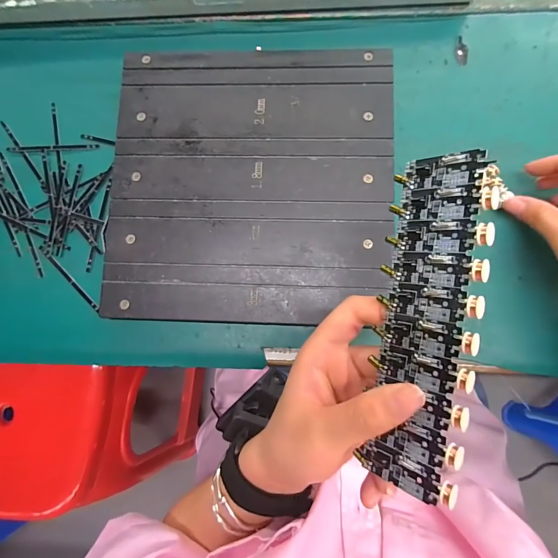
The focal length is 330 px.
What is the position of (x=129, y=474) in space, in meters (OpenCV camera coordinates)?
(-0.280, 0.365, 0.622)

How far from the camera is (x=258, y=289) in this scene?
0.844ft

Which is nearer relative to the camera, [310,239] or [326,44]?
[310,239]

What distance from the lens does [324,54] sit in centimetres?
27.7

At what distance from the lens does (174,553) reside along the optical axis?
23.7 cm

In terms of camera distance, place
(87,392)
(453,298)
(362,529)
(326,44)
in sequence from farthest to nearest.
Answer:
1. (87,392)
2. (326,44)
3. (362,529)
4. (453,298)

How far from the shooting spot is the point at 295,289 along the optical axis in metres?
0.256

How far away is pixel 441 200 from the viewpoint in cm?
15.8

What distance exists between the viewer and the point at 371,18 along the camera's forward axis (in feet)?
0.977

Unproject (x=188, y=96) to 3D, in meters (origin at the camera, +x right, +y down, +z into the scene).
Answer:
(-0.076, -0.153, 0.279)

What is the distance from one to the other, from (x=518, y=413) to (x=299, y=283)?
0.416 m

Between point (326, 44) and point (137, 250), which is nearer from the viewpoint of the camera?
point (137, 250)

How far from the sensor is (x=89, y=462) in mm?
508

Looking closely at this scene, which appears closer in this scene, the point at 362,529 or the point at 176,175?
the point at 362,529

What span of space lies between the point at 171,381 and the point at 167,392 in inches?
1.27

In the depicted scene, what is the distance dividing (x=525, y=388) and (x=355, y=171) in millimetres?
410

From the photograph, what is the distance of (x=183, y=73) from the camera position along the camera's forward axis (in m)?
0.283

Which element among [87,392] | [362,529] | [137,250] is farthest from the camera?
[87,392]

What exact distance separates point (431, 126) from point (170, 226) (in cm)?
23.3

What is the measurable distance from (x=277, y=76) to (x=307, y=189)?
99mm

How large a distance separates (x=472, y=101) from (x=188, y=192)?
251mm

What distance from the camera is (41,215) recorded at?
286mm

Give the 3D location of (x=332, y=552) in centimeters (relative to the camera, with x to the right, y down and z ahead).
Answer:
(3.2, 16.5, 20.1)
